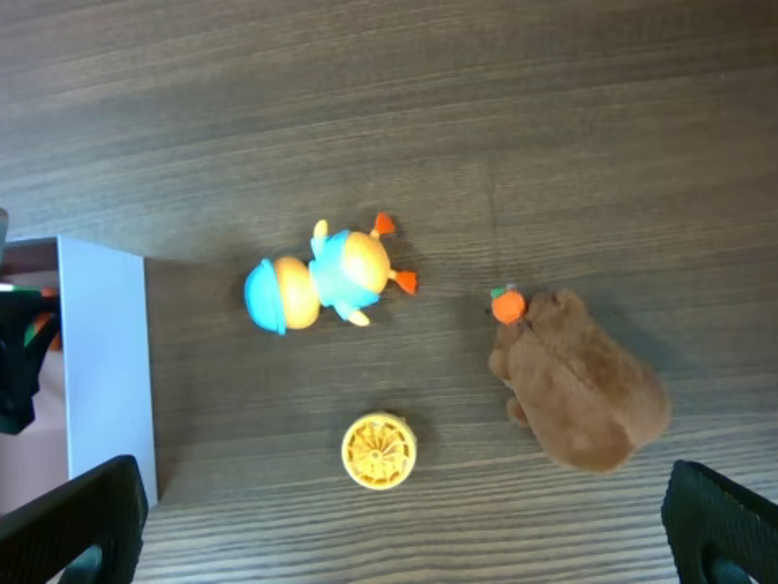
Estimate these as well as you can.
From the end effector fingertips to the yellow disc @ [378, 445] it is 27.7 centimetres.
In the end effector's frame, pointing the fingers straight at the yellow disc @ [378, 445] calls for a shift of 2.2 centimetres left and 17.6 centimetres down.
